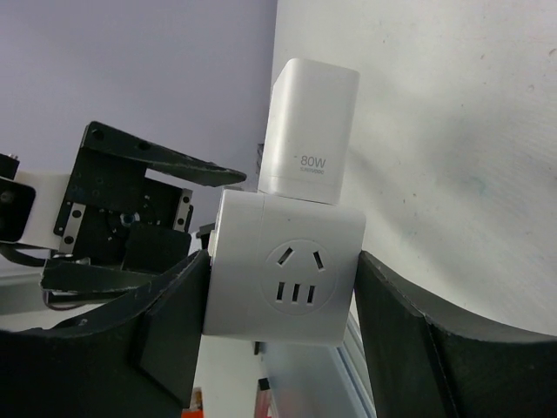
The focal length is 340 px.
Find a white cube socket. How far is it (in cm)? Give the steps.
Position in the image: (285, 252)
Edge pixels: (212, 260), (353, 284)
Size in pixels = √((353 − 212)² + (284 − 260)²) = 143 px
Physical size ≈ 5.6 cm
Depth = focal length × physical size / size in pixels = 340 × 5.6 / 143 = 13.3 cm
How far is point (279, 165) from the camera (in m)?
0.137
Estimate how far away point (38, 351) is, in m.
0.047
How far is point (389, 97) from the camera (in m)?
0.307
